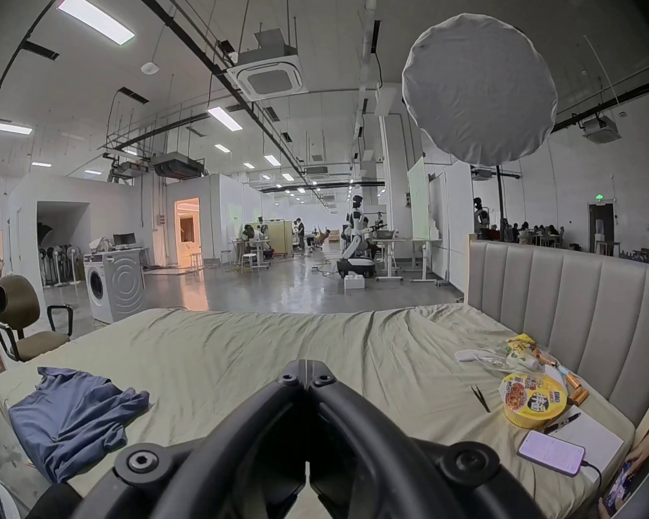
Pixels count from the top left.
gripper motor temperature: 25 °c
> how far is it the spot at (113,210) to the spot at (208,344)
Approximately 26.3ft
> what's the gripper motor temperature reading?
25 °c
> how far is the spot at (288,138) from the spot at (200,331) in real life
Approximately 29.8ft
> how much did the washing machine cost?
i can't tell its price from the photo.
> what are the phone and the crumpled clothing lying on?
a bed with a pale green sheet
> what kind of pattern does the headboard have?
vertical padded panels
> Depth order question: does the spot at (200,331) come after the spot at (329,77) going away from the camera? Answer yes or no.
No
